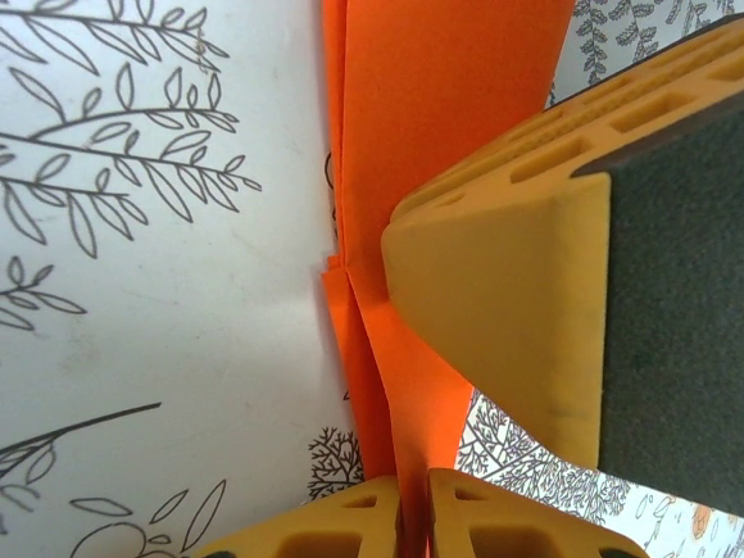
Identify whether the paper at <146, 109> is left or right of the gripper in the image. left
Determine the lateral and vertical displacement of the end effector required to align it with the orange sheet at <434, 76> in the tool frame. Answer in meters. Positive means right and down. 0.003, -0.071
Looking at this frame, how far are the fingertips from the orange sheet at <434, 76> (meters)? 0.075
